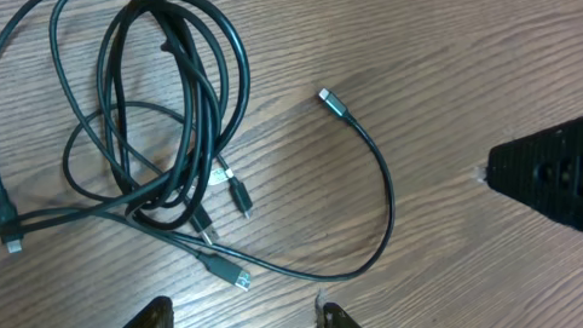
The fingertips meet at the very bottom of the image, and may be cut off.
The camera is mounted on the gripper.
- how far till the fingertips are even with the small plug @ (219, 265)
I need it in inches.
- 6.6 inches
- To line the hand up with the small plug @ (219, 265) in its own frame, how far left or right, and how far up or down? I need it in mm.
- left 24 millimeters, down 116 millimeters
